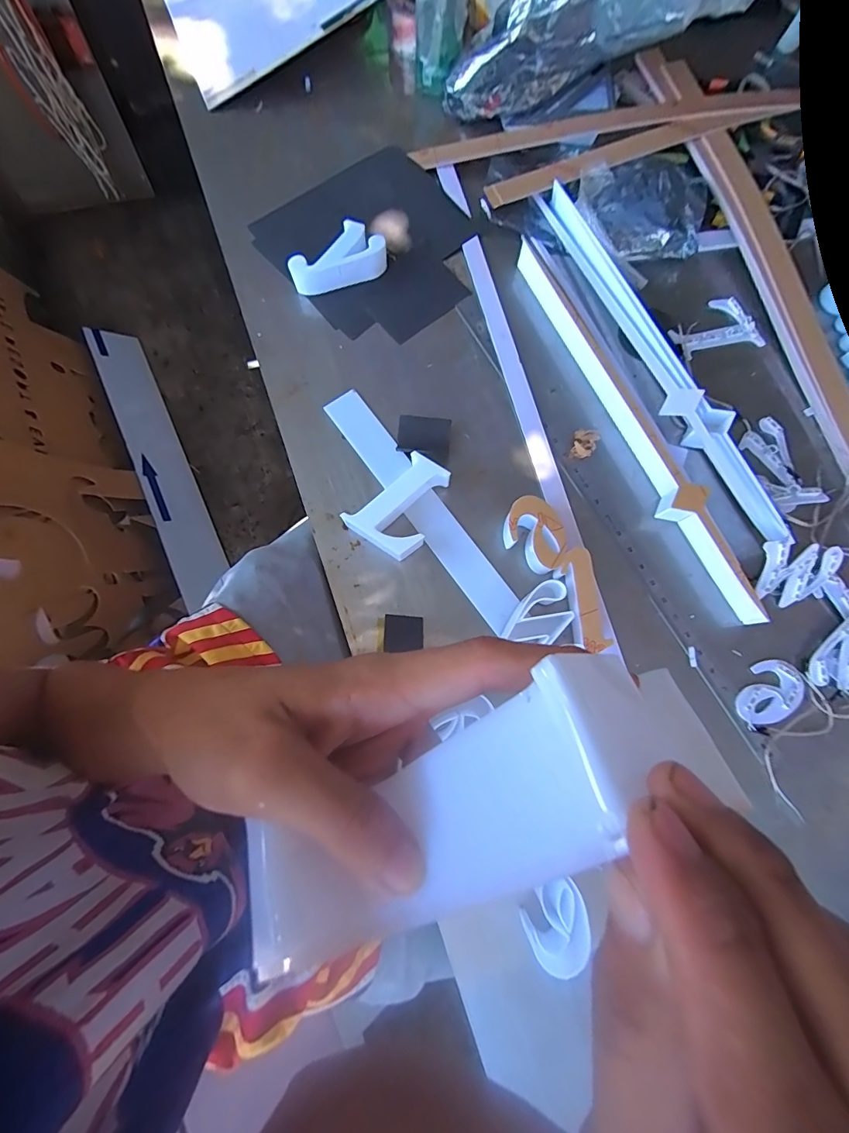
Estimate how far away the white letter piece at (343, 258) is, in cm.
63.8
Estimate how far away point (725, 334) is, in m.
0.648
